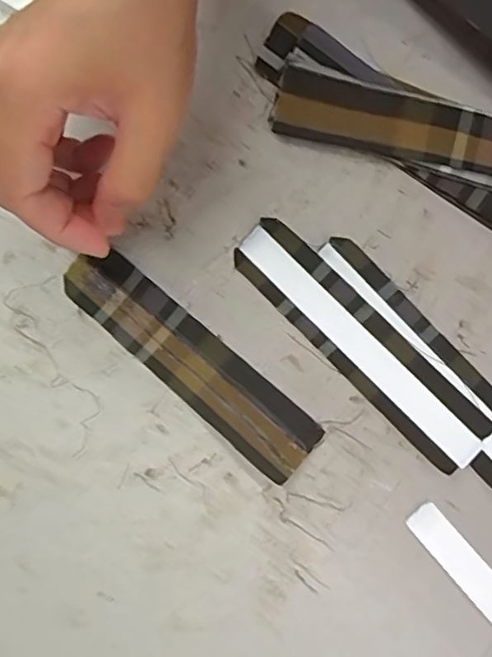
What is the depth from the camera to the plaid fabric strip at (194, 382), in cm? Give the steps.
Edge pixels: (74, 260), (303, 459)
Actual size across the line of sight ≈ 13.9 cm
Apparent size = √((303 - 74)² + (459 - 260)²) = 303 px
Focal length ≈ 590 px
Depth = focal length · actual size / apparent size = 590 · 13.9 / 303 = 27.1 cm
